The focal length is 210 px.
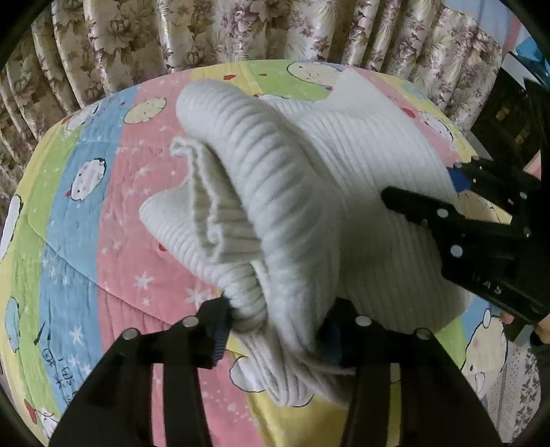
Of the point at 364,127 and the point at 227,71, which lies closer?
the point at 364,127

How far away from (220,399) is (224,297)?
0.089 metres

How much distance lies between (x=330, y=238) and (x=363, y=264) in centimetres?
4.5

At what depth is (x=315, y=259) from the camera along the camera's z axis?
81mm

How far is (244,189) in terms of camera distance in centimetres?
8.1

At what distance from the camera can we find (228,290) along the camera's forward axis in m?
0.094

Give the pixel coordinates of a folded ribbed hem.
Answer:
[206,220]

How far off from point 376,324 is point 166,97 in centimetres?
40.0

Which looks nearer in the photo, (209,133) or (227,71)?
(209,133)

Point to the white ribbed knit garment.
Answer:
(309, 193)

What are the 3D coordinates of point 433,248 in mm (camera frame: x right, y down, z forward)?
(100, 14, 106)

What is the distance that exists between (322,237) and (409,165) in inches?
3.59

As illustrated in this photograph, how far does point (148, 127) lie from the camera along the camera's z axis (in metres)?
0.235

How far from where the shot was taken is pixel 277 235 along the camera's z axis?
0.077 meters

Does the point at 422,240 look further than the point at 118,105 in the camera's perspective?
No

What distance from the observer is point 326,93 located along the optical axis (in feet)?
1.006

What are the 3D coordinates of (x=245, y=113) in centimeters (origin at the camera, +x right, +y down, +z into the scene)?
(-1.2, -4.7, 7.9)

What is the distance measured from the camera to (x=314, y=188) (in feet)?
0.271

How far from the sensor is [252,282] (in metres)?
0.093
